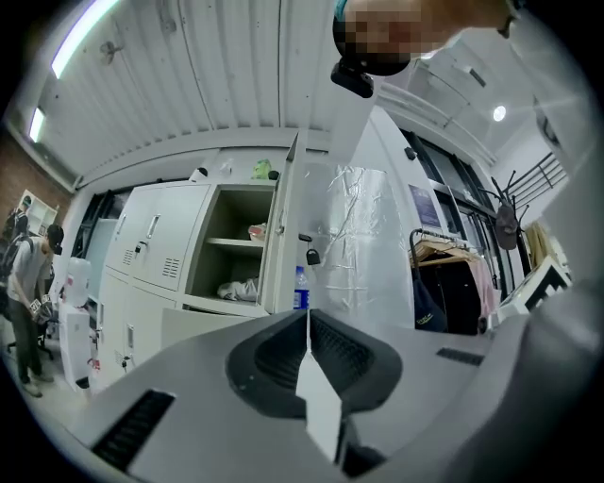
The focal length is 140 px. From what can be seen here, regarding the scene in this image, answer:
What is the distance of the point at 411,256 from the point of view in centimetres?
70.8

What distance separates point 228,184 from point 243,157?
35.33 inches

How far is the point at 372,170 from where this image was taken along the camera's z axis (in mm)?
560

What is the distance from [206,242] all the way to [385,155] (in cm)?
183.5

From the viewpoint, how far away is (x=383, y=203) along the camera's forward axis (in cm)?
49.8

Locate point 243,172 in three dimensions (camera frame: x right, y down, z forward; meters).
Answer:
(-0.503, -0.578, 1.078)

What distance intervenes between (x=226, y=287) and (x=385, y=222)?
635mm

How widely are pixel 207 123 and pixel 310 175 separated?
1.49 m

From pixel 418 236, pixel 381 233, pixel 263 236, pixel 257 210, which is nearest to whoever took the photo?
pixel 381 233

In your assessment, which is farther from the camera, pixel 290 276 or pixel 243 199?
pixel 243 199

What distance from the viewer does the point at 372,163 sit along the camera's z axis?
1.25 metres

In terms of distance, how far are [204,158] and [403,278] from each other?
5.952ft

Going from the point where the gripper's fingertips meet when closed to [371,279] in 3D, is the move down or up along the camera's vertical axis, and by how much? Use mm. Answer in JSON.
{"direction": "down", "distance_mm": 65}

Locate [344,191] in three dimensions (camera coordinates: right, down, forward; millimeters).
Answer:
(154, -183, 507)

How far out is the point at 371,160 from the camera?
4.155 ft

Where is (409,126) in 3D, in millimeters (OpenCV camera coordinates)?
(2341, -2541, 2218)

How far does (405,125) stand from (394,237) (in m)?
3.65

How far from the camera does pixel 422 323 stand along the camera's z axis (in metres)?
0.49

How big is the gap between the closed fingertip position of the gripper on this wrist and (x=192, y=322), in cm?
34.9

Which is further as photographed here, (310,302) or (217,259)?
(217,259)

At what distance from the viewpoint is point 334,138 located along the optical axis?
1.04m

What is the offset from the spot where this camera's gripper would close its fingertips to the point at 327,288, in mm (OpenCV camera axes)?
(60, 82, 279)

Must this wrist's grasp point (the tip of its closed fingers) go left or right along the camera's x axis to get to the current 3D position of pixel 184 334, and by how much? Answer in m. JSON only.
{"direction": "left", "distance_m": 0.293}

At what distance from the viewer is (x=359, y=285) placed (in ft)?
1.29

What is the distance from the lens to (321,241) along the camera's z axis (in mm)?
436

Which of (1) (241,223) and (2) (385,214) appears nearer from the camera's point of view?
(2) (385,214)

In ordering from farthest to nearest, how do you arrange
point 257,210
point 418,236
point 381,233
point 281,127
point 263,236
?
point 281,127 > point 418,236 > point 257,210 > point 263,236 > point 381,233
